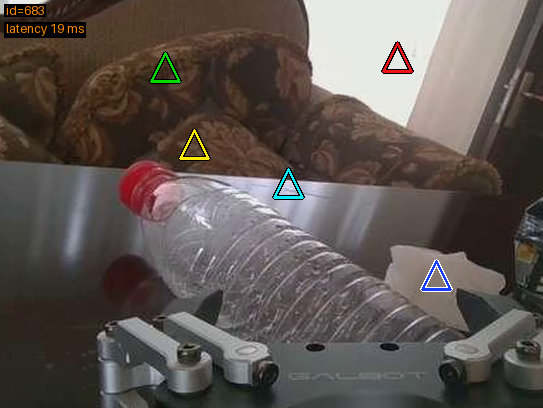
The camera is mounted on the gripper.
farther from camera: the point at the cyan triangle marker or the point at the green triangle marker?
the point at the green triangle marker
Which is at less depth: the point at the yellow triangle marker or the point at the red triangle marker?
the point at the yellow triangle marker
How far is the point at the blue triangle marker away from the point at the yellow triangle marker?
around 106 centimetres
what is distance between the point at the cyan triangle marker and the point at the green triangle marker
around 100 centimetres
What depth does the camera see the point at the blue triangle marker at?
around 32 centimetres
